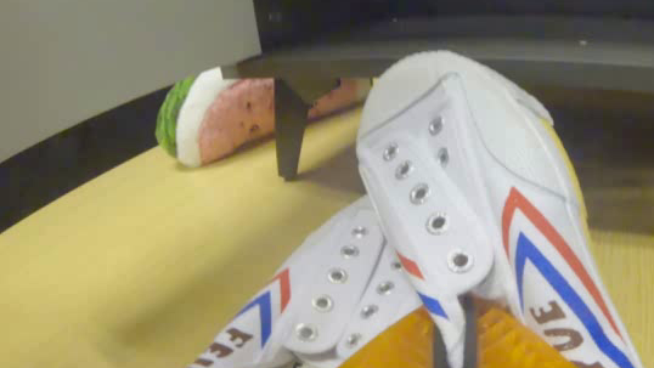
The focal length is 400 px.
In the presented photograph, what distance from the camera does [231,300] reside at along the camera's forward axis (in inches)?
9.39

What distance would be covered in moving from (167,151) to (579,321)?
1.476 ft

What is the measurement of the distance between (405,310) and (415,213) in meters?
0.043

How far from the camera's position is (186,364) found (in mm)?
196

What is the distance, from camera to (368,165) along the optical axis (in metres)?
0.161

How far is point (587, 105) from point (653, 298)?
11.86 inches

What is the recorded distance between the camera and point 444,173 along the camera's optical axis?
0.459ft

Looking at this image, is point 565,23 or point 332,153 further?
point 332,153

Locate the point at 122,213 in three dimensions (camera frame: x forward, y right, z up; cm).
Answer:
(38.8, -23.2, -4.1)

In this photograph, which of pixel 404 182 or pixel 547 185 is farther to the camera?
pixel 404 182

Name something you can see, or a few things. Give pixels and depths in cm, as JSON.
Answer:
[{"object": "grey shoe cabinet", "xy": [575, 60], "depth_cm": 14.0}]

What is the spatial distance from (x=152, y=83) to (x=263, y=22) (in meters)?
0.115

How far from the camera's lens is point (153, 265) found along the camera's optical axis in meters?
0.291

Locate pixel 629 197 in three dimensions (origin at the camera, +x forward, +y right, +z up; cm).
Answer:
(21.1, 20.7, -1.6)

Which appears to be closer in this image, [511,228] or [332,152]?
[511,228]

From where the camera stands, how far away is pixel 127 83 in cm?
22.2

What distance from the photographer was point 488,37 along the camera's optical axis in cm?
22.3

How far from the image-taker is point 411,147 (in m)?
0.152
